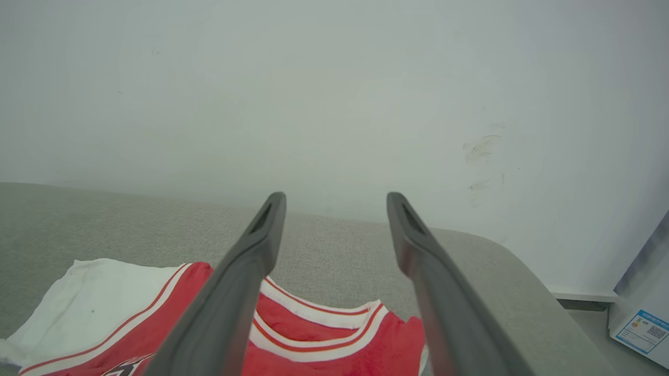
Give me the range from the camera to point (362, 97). 21.3 inches
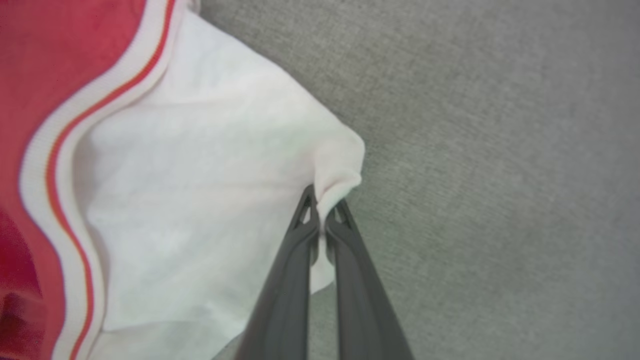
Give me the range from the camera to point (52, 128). 3.5 inches
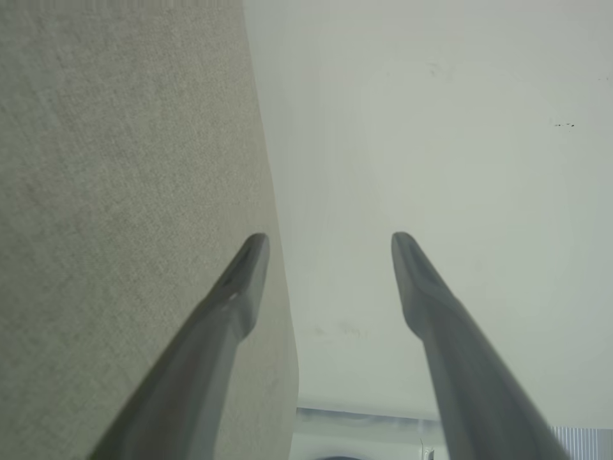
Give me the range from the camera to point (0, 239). 4.5 inches
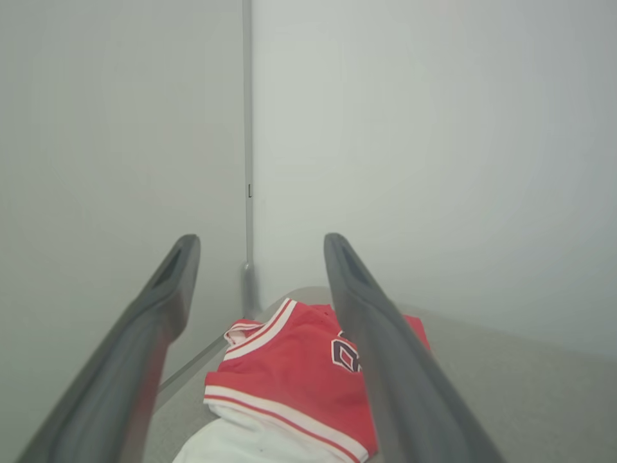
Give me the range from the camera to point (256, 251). 35.8 inches
